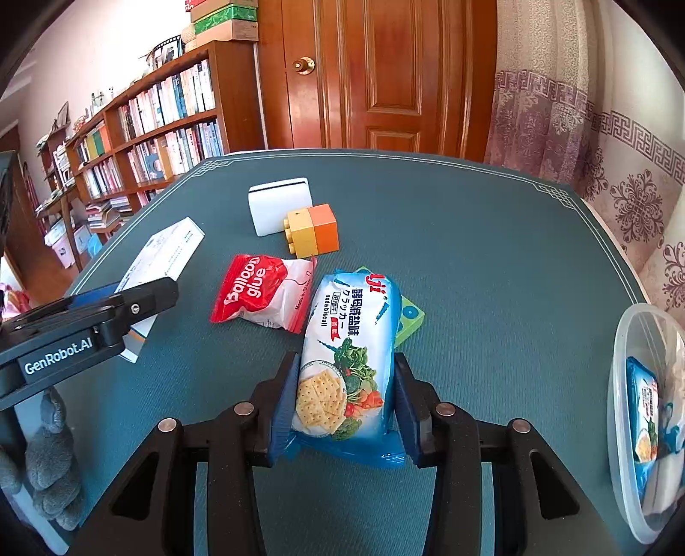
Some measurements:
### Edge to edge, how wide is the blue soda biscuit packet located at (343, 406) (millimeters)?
Approximately 38 millimeters.

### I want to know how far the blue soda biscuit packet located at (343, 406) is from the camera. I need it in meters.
Approximately 0.094 meters.

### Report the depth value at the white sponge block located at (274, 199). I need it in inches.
Approximately 9.1 inches.

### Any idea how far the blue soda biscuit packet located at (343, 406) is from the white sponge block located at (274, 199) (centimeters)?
Approximately 19.9 centimeters.

